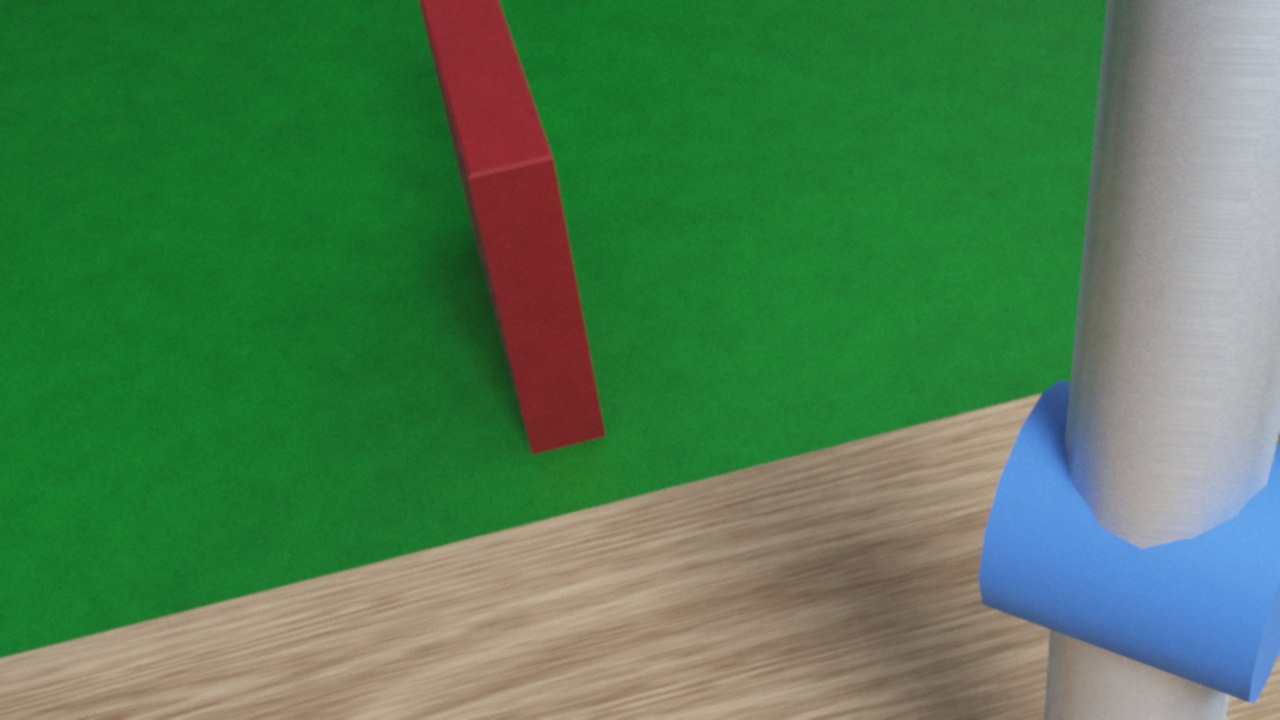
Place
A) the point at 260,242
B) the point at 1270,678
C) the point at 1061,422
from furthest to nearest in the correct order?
the point at 260,242
the point at 1270,678
the point at 1061,422

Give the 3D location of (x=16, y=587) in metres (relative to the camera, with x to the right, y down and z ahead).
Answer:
(-0.722, 0.263, 1.971)

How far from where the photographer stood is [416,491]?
200.8cm

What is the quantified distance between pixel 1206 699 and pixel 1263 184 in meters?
0.157

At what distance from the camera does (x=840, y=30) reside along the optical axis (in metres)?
2.638

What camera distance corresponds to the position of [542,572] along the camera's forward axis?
67.3cm

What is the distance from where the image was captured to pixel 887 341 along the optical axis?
2102mm

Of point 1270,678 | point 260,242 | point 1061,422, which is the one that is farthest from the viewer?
point 260,242

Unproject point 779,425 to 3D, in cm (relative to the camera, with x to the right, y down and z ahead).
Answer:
(16.5, 7.8, 201.7)

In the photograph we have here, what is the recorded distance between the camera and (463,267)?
7.588ft

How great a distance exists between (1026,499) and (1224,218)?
0.311ft

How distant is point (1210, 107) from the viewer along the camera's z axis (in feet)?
1.019

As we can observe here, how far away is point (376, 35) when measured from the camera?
9.173 feet

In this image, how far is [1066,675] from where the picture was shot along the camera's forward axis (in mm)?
432

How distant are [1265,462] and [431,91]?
93.08 inches

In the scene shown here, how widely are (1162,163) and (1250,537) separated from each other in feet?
0.321

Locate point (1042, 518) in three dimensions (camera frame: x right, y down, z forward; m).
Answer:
(0.093, 0.037, 0.394)

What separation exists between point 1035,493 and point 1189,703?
73 millimetres

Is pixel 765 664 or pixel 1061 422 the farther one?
pixel 765 664

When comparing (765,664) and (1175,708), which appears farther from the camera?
(765,664)

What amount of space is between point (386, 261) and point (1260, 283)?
2.066 m

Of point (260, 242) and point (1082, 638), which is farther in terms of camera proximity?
point (260, 242)

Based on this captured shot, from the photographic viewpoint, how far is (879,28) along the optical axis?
8.627ft
